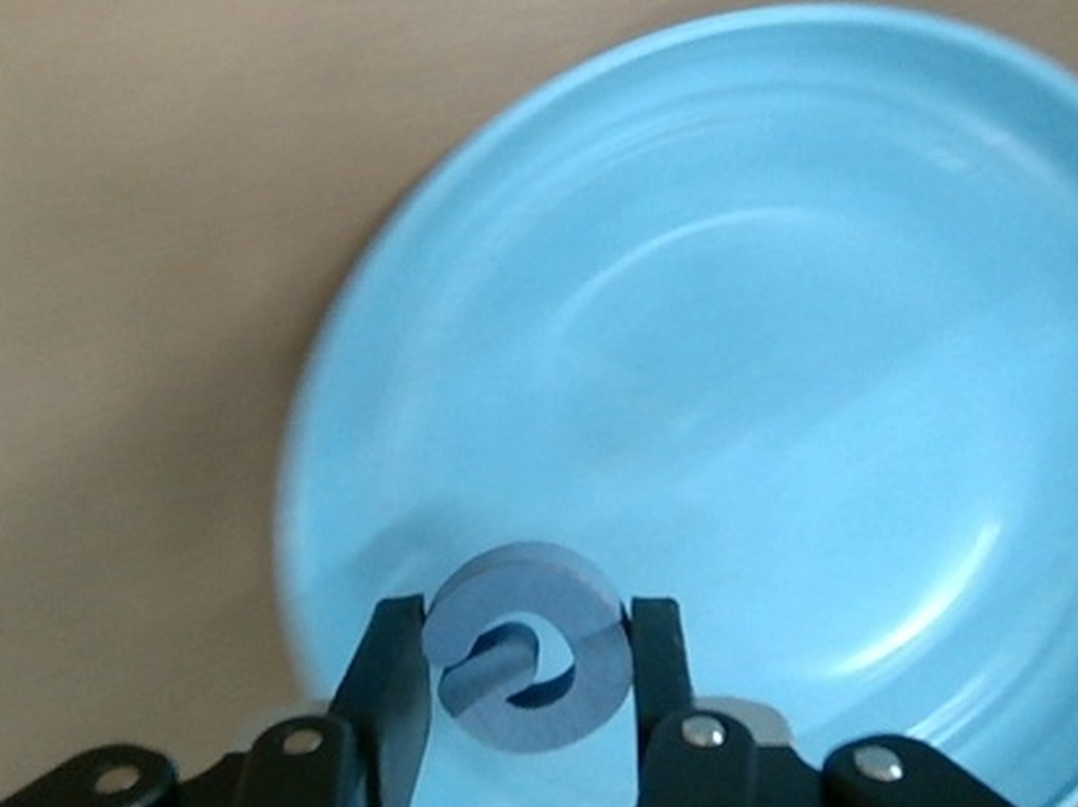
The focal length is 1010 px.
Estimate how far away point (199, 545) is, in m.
0.202
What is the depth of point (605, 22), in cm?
19.5
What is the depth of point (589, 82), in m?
0.181
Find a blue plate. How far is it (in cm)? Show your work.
Location: (813, 313)
Opposite edges: (726, 694), (850, 7)
Span in pixels = √((850 - 726)² + (694 - 7)²) = 698 px
Real span ≈ 14.7 cm
Depth = focal length · real span / span in pixels = 1010 · 14.7 / 698 = 21.3 cm
